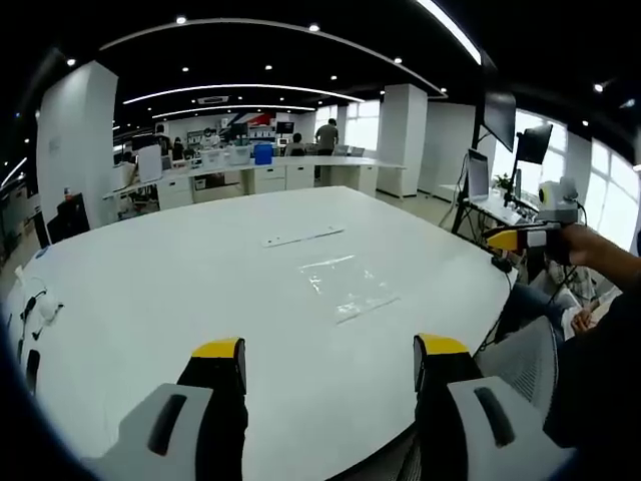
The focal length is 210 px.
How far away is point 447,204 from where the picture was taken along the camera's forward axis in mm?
4468

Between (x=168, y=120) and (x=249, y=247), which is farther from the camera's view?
(x=168, y=120)

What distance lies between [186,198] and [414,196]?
4.656m

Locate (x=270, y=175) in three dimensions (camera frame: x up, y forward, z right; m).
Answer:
(0.789, 2.430, -0.674)

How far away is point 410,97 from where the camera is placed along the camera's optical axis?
349.8cm

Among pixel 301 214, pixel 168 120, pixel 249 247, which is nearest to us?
pixel 249 247

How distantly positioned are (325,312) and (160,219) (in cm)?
88.9

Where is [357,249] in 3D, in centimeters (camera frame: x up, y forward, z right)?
(-2.5, 65.5, 9.5)

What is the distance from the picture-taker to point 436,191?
4792mm

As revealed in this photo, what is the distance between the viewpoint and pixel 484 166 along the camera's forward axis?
2.843 feet

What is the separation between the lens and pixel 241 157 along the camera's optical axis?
237.0 cm

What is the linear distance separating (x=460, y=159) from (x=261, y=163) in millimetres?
4341

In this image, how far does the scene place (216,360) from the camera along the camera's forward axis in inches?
3.02

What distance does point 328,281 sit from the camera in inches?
19.75

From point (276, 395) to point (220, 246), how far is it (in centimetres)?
49.7

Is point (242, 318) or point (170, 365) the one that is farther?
point (242, 318)

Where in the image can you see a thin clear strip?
(303, 237)

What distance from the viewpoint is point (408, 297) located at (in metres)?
0.458
